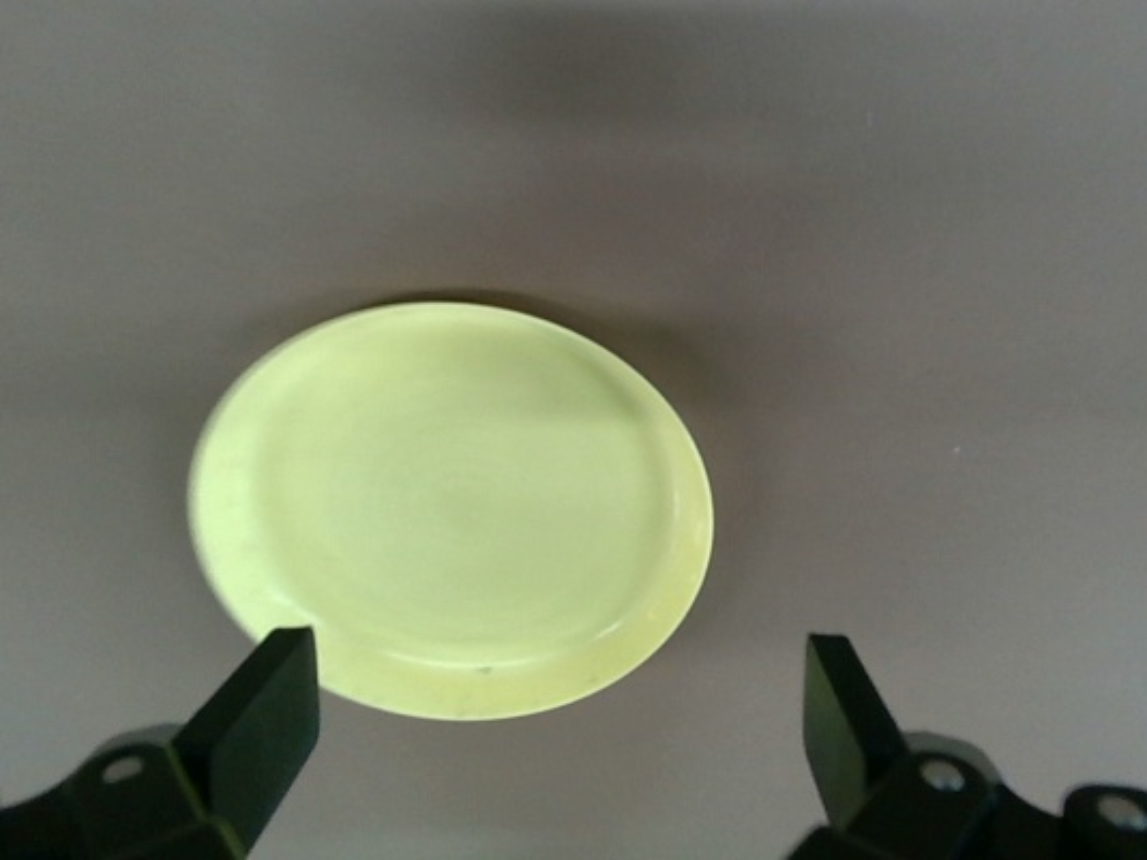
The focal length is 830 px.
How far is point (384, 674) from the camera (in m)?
0.340
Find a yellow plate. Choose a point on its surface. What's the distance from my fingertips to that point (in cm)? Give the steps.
Where the fingertips would meet: pixel (568, 650), depth ~ 16.4 cm
Yellow plate: pixel (449, 485), depth ~ 31.2 cm
Ahead = object depth - fingertip depth = 31.2 - 16.4 = 14.8 cm
Right of the fingertips ~ -5.4 cm
Down from the fingertips ~ -0.8 cm
Straight-line distance = sqrt(ahead**2 + right**2 + down**2) = sqrt(14.8**2 + (-5.4)**2 + (-0.8)**2) = 15.8 cm
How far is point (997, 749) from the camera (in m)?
0.389
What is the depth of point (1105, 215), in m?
0.278
